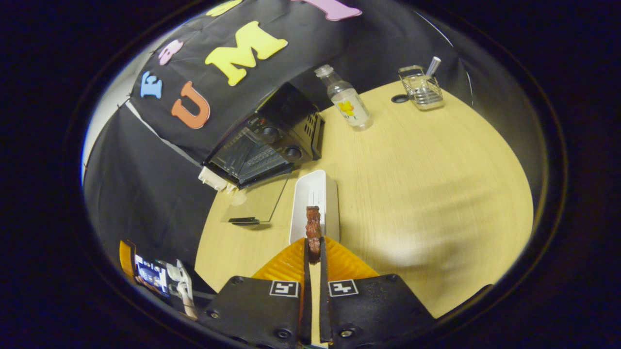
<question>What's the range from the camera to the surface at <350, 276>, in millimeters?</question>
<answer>Approx. 75 millimeters.</answer>
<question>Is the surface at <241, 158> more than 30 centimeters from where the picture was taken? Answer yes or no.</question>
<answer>Yes.</answer>
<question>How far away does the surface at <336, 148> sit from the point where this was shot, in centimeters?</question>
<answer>Approx. 39.8 centimeters.</answer>
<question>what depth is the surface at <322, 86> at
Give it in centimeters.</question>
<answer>Approx. 55.5 centimeters.</answer>
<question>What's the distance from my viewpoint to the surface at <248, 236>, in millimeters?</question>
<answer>Approx. 394 millimeters.</answer>
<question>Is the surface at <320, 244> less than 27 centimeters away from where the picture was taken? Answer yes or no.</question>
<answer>Yes.</answer>
